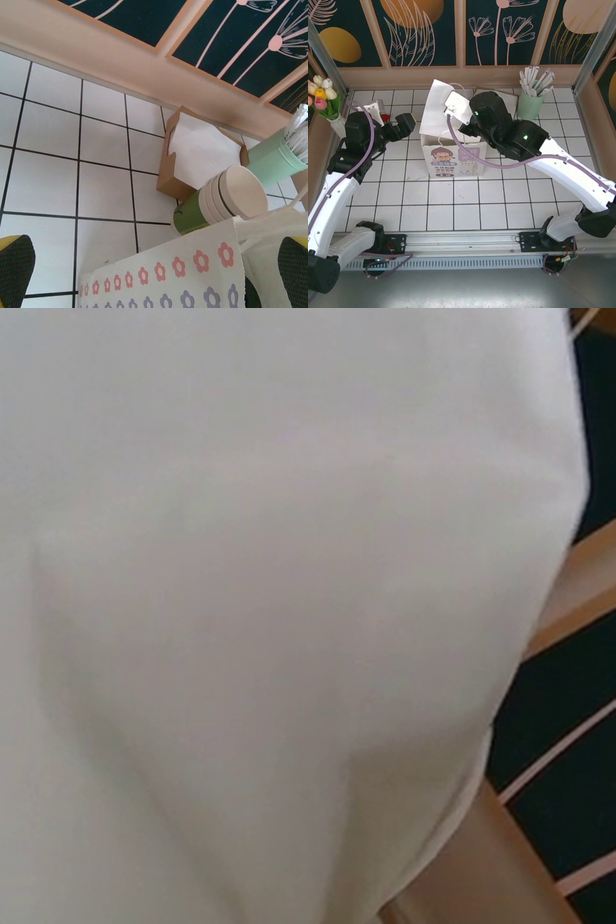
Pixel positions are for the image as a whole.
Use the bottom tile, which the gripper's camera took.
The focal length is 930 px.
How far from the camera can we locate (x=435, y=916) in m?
0.674

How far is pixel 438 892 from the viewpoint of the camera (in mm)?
668

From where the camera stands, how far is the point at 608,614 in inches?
21.74

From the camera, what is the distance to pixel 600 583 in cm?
55.1

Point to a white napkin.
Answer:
[50,619]

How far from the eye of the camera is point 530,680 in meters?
0.589

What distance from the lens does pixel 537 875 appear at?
2.038 ft

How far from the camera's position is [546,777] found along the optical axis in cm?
60.0

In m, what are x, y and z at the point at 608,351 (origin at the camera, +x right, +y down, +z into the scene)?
(0.160, -0.140, 0.519)

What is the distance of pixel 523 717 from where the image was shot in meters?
0.599
